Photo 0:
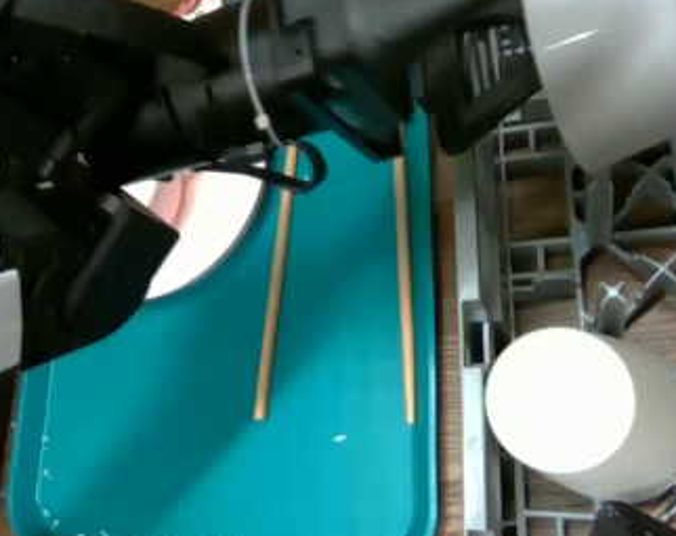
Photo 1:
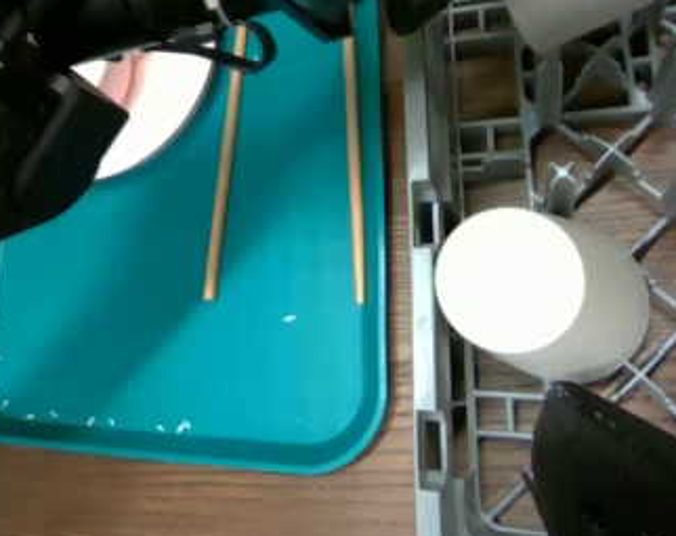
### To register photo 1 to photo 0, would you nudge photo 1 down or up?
down

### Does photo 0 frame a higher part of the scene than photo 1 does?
yes

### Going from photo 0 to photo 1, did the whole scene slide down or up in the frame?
up

